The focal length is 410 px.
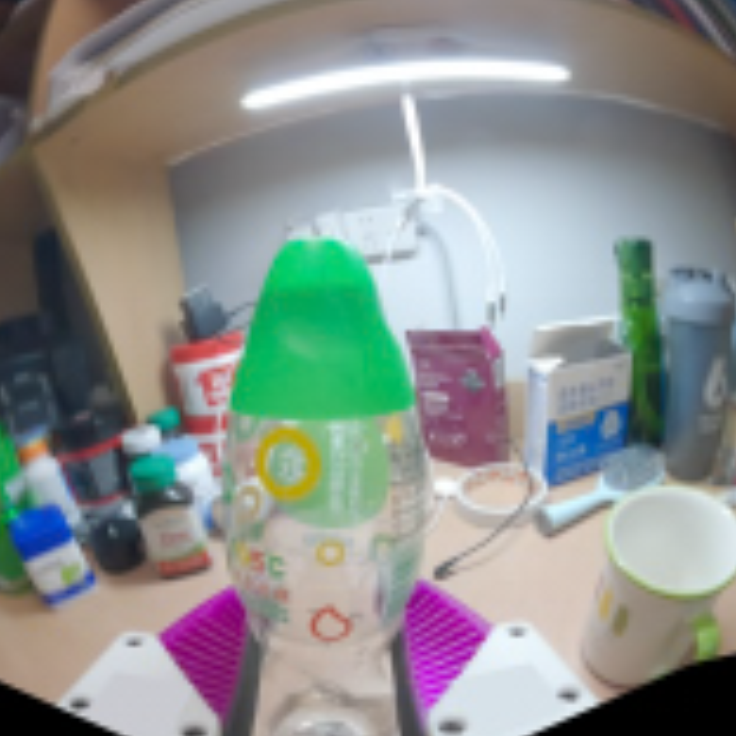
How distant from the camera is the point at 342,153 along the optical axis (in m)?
0.58

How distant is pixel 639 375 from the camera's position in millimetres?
401

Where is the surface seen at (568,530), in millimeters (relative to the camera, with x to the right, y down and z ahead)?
(182, 138, 315)

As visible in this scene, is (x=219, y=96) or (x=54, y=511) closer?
(x=54, y=511)

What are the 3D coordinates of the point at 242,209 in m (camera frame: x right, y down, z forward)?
(-0.196, -0.262, 0.617)

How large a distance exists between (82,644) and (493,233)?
27.39 inches

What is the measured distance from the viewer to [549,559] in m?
0.28

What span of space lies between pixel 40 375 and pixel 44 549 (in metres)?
0.29

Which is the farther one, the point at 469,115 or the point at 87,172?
the point at 469,115

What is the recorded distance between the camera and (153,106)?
0.988 feet

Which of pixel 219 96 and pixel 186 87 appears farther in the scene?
pixel 219 96

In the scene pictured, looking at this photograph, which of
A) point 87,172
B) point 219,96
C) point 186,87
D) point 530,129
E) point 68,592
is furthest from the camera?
point 530,129

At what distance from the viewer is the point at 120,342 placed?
41.8 cm

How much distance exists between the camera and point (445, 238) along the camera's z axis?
59.4 centimetres

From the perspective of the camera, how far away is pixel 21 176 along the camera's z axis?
0.32m

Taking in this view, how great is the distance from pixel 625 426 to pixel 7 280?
995 millimetres

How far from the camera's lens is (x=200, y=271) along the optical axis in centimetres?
65.3

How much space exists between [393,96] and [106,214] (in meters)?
0.38

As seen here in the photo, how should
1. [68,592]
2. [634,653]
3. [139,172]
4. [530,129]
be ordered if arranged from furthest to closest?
1. [530,129]
2. [139,172]
3. [68,592]
4. [634,653]

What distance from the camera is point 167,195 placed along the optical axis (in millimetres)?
516

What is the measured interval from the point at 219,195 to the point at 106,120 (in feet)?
1.08

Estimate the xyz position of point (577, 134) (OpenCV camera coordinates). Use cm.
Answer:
(34.5, -38.1, 51.4)

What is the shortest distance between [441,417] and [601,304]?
346 mm
